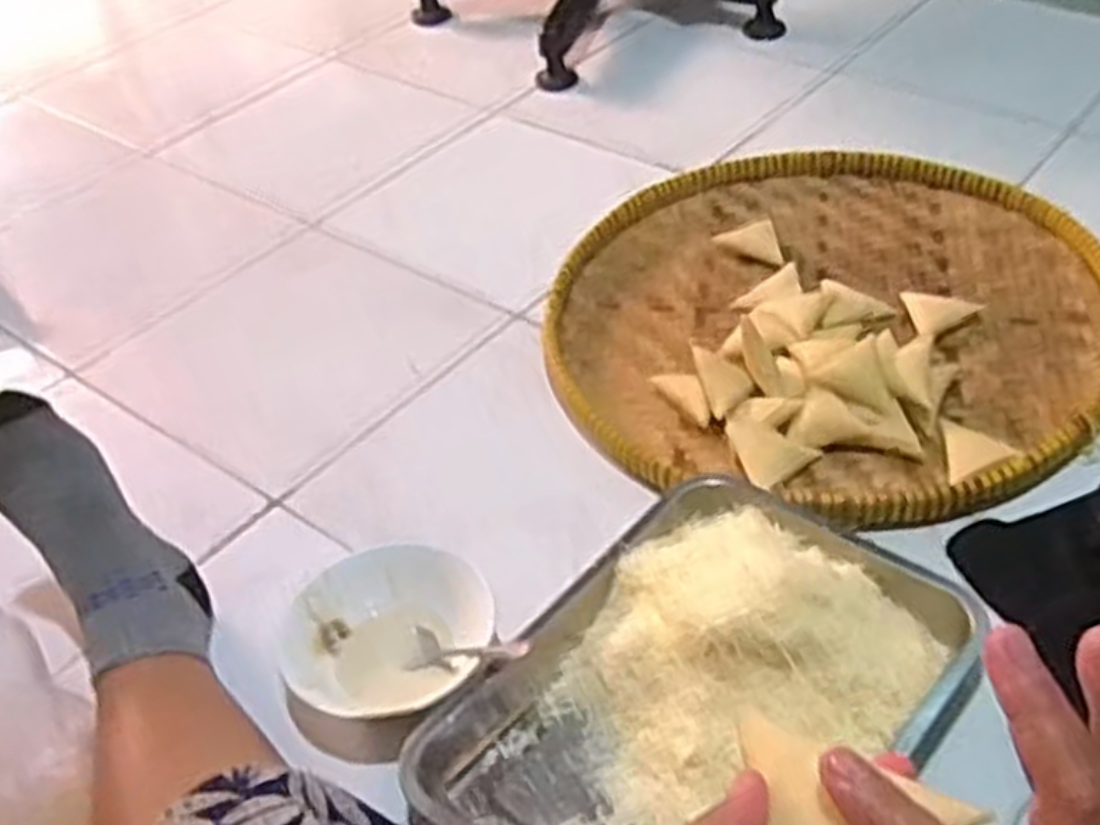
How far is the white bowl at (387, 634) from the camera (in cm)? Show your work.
Opposite edges: (281, 634), (495, 632)
Physical size ≈ 15.0 cm
Apparent size = √((495 - 281)² + (634 - 632)²) = 214 px
Focal length ≈ 1120 px
Distance from the camera = focal length · physical size / apparent size = 1120 · 15.0 / 214 = 78.5 cm
